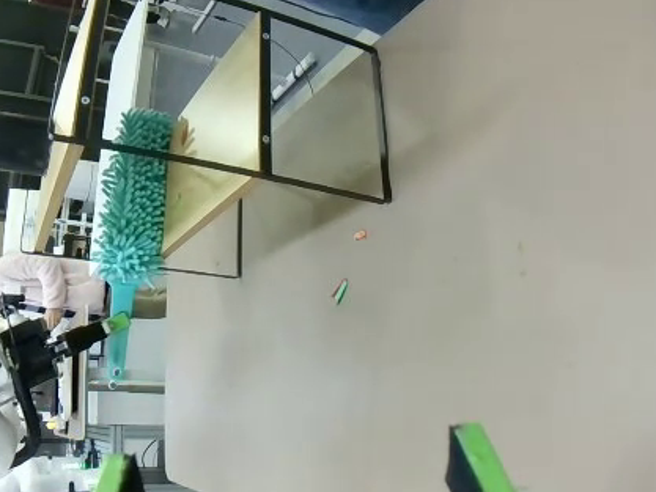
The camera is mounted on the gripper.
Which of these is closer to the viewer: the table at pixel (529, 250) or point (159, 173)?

The table at pixel (529, 250).

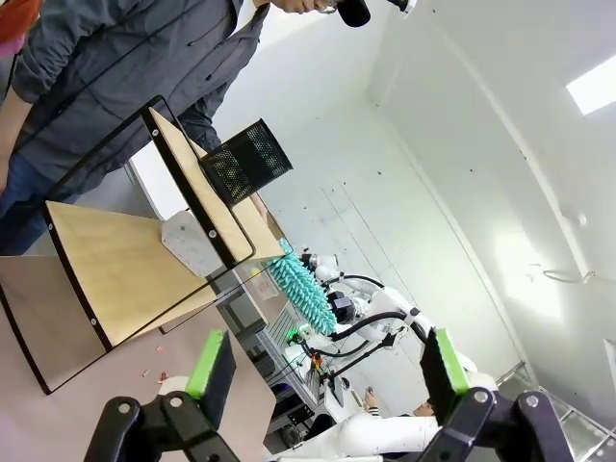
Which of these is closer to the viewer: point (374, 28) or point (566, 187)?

Point (566, 187).

